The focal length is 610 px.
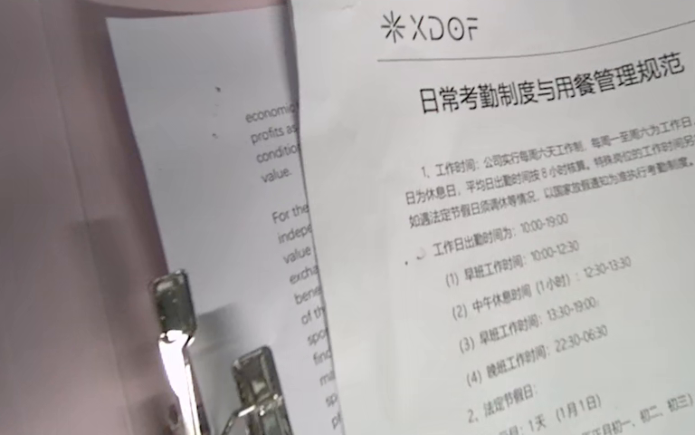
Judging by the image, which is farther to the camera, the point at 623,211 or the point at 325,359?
the point at 623,211

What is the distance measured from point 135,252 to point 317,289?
0.162 ft

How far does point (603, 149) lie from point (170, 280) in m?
0.16

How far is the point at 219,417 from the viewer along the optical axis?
160 millimetres

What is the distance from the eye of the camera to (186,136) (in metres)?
0.16

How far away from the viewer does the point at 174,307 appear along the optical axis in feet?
0.48

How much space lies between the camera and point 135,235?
0.16 m

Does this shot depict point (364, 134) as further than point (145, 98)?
Yes

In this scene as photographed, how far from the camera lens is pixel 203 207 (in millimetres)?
161

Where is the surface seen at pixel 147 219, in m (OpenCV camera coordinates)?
(-0.050, 0.000, 0.159)

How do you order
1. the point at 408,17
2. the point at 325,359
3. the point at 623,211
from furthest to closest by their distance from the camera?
1. the point at 623,211
2. the point at 408,17
3. the point at 325,359

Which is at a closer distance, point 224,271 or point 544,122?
point 224,271

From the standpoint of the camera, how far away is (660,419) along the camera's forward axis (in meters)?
0.22

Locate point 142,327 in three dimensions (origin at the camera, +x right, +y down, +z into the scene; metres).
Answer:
(-0.049, 0.024, 0.156)

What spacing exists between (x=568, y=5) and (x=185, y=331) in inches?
6.87

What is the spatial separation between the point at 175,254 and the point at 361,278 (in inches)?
2.14

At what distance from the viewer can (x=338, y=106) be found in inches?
7.20

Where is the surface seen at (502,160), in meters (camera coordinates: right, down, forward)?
(0.054, -0.019, 0.205)

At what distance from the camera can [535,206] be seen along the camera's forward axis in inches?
8.19

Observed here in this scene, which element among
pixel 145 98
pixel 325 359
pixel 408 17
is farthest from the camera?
pixel 408 17

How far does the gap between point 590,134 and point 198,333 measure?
151 millimetres

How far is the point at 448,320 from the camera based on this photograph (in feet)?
0.63

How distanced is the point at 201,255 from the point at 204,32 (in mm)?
55
